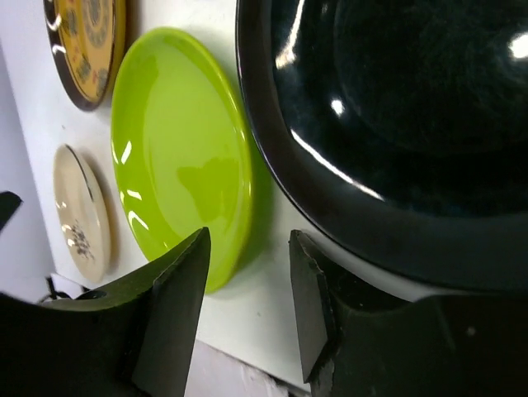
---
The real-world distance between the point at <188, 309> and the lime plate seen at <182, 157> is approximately 11.7 centimetres.
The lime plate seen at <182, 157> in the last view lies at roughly 20.0 centimetres from the camera.
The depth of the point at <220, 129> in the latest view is 16.9 centimetres.
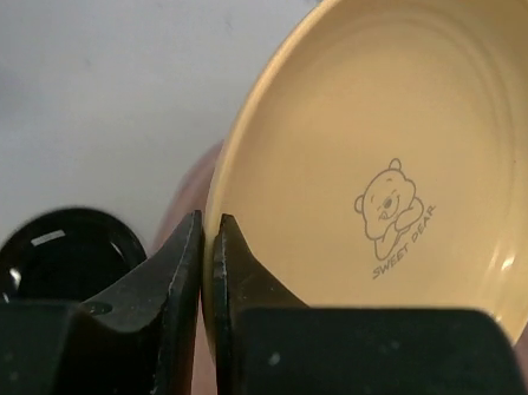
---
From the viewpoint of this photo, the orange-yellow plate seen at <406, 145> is 20.9 centimetres away.
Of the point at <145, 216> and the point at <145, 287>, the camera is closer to the point at <145, 287>.
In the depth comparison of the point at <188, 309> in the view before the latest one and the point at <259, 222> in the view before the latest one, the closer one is the point at <188, 309> in the view before the latest one.
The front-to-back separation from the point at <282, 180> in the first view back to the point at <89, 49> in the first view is 14.9 centimetres.
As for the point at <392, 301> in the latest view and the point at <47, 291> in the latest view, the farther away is the point at <47, 291> in the latest view.
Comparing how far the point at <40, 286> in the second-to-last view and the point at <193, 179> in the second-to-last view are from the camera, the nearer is the point at <193, 179> in the second-to-last view.
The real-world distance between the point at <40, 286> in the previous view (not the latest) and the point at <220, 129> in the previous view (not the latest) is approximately 62.1 centimetres.
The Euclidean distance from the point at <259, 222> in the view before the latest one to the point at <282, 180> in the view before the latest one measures 4.6 centimetres.
